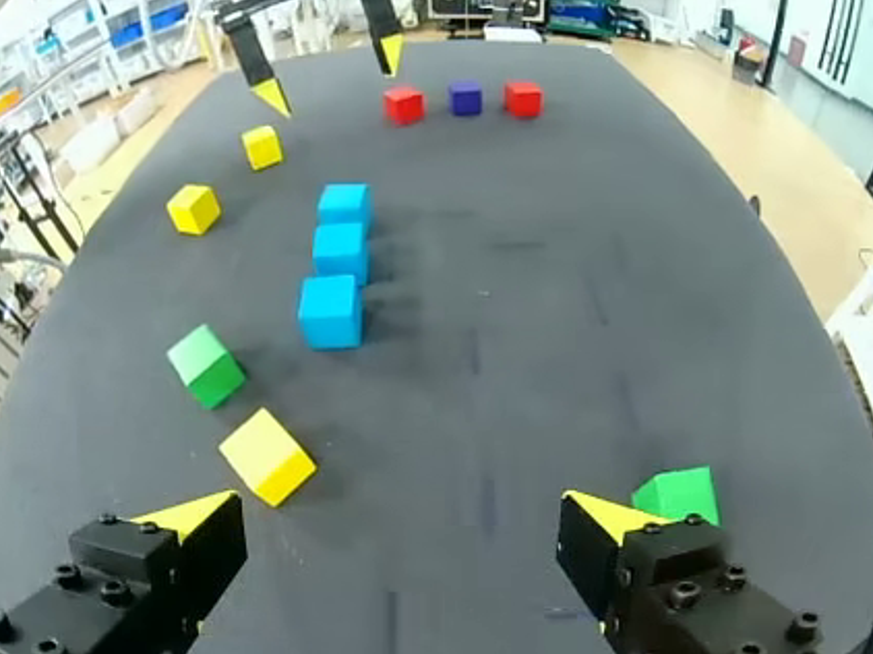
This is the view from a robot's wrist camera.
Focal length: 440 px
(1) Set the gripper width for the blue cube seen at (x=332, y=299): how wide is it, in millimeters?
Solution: 34 mm
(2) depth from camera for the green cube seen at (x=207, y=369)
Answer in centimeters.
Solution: 21.5 cm
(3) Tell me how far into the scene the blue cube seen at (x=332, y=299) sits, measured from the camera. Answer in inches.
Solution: 9.3 in
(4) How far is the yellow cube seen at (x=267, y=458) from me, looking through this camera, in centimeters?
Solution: 18.4 cm
